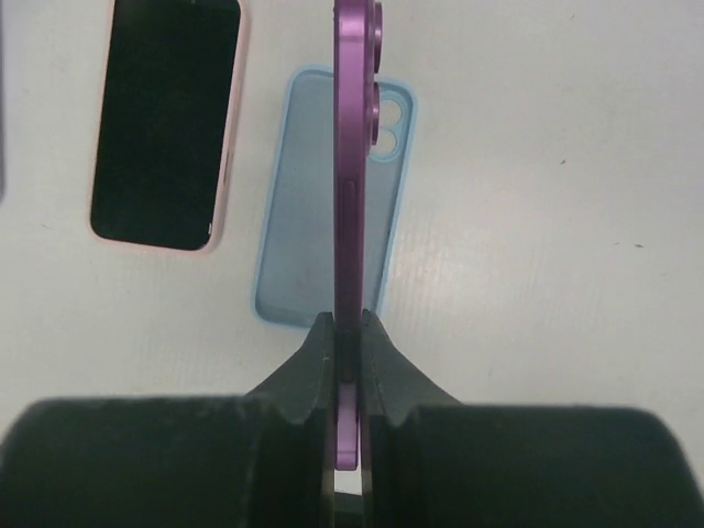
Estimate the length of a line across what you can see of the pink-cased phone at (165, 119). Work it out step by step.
Real span: about 7.4 cm
Edges: (101, 113), (236, 127)
Span in the image = sqrt((236 - 101)^2 + (127 - 113)^2) = 136 px
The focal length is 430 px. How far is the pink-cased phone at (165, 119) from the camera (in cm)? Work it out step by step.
Depth = focal length * real span / span in the image = 430 * 7.4 / 136 = 23.4 cm
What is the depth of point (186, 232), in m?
0.242
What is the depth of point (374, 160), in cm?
25.3
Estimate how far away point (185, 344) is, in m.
0.256
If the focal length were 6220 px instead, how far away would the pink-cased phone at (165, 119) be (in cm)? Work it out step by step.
Depth = focal length * real span / span in the image = 6220 * 7.4 / 136 = 338.4 cm
